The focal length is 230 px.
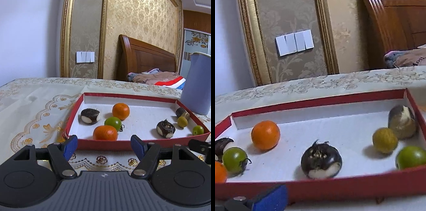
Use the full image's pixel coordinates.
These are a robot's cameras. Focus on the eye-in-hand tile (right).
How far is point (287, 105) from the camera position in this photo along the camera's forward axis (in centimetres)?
37.3

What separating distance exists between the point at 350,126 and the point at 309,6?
2.779ft

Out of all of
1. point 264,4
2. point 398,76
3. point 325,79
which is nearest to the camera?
point 398,76

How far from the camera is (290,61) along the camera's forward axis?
101.6 centimetres

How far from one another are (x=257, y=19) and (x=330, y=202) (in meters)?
0.890

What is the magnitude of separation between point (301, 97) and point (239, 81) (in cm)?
61.8

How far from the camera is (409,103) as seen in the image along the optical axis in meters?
0.304

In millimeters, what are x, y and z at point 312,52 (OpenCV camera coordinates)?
(-45, -249, 1052)

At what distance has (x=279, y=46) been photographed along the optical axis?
3.184 feet

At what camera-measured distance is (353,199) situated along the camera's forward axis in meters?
0.190

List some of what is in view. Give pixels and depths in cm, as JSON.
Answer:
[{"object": "box", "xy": [356, 184], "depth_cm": 17.6}]

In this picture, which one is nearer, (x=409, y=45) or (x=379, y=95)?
(x=379, y=95)

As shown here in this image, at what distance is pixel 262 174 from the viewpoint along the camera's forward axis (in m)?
0.262

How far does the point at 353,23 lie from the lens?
1.159 metres

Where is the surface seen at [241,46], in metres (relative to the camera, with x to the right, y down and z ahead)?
(-0.370, -0.278, 0.982)

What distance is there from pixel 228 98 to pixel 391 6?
38.78 inches

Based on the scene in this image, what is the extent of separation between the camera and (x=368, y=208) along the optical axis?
17.7 centimetres

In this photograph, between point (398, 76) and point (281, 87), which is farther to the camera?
point (281, 87)
